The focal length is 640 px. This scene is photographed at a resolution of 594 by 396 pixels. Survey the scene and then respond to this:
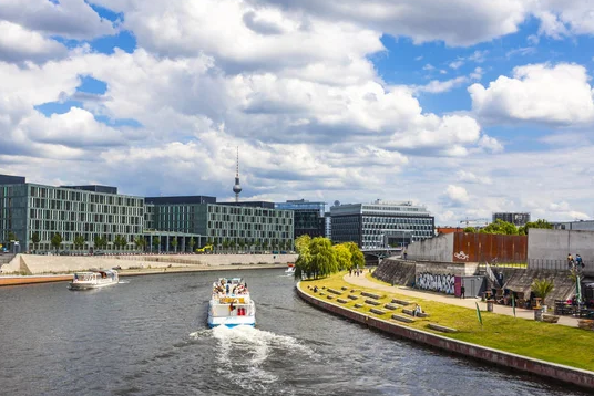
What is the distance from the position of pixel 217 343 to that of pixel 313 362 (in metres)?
11.2

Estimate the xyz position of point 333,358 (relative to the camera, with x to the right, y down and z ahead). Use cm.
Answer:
(282, 1261, 4982)

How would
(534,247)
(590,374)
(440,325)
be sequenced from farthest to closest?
(534,247) > (440,325) > (590,374)

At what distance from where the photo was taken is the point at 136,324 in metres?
69.0

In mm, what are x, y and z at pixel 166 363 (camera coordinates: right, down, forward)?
(-9907, 12612, 48600)

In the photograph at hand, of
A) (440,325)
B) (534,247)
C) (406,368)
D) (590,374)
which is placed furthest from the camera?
(534,247)

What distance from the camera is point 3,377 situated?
146 ft

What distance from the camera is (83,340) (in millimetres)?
59201

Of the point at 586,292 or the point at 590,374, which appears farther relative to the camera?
the point at 586,292

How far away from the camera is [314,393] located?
39.8m

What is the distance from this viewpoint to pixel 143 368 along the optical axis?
46.9 meters

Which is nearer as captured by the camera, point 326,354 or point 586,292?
point 326,354

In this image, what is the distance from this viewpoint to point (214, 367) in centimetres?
4660

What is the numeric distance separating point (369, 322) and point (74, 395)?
3462cm

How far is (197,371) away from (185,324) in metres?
23.9

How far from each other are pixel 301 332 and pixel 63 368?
78.1ft

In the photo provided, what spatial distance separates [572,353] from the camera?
1738 inches

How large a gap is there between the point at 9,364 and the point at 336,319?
120ft

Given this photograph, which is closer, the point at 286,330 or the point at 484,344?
the point at 484,344

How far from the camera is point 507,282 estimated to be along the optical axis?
74267 mm

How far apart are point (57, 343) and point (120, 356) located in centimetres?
962

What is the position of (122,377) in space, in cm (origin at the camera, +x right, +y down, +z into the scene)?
(-1206, 1245, 4415)

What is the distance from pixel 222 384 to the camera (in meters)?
42.0
